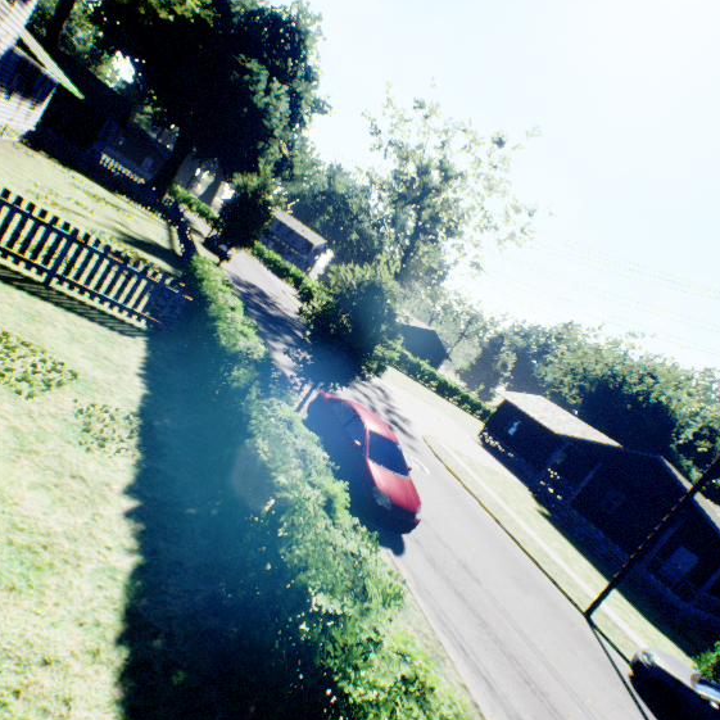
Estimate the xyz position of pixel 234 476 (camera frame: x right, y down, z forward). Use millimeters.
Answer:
(-1848, 1717, 6030)

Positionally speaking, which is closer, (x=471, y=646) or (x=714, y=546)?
(x=471, y=646)

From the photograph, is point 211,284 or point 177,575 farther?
point 211,284

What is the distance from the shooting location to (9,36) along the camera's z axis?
17.3 metres

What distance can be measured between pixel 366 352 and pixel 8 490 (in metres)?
7.92

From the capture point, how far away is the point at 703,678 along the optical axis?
1089 cm

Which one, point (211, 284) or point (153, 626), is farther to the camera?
point (211, 284)

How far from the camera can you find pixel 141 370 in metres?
9.37

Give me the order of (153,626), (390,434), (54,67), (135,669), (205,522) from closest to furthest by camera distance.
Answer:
(135,669) < (153,626) < (205,522) < (390,434) < (54,67)

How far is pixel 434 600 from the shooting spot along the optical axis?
843 centimetres

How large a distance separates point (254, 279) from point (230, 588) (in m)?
37.1

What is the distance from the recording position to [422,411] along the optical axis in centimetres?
3120

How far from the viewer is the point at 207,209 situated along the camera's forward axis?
68.4 meters

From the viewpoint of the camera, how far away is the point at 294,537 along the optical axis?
4.54m

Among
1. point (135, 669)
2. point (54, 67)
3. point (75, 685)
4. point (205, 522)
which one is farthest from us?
point (54, 67)

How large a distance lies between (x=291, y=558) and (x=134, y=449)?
3.81 m

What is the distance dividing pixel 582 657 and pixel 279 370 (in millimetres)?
12676

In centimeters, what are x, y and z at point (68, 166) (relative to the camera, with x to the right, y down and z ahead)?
(-2080, -1383, 2954)

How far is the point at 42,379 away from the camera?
688cm

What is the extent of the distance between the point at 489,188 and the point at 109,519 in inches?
1468

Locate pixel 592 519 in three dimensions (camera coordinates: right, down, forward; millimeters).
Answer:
(16243, 11132, 28555)

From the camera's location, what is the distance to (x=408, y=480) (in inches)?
415

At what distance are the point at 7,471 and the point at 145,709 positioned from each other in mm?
3219
